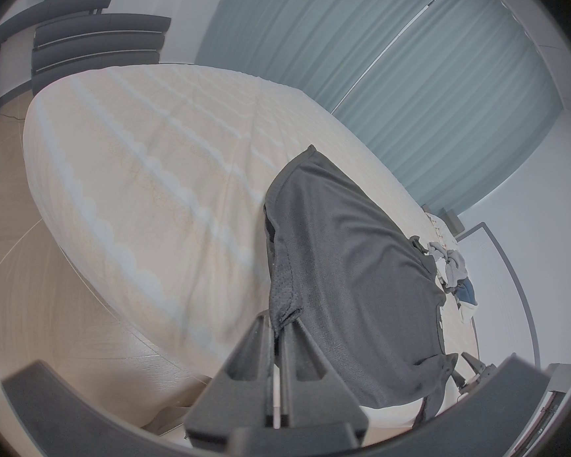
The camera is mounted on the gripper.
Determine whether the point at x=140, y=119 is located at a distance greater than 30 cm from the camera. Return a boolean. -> false
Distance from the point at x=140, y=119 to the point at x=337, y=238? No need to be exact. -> ~32 cm
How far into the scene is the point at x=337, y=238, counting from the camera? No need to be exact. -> 24 cm, roughly.
